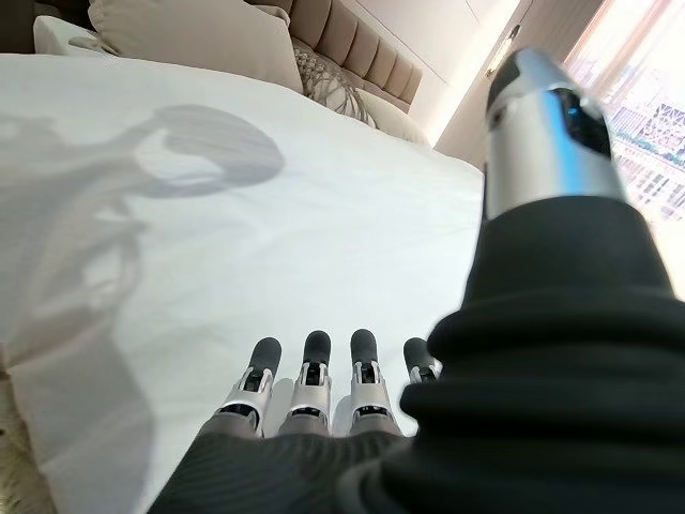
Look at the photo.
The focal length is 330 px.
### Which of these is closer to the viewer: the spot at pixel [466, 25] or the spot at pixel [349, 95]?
spot at pixel [349, 95]

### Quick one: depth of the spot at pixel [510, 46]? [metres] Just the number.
2.26

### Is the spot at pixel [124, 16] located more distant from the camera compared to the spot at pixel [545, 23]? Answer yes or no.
no

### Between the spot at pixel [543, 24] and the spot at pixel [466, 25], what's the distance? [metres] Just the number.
0.55

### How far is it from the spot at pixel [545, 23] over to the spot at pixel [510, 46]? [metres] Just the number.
0.22

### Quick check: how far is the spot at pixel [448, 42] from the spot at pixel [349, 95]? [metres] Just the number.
1.32

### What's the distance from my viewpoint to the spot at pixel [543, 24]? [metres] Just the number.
2.12

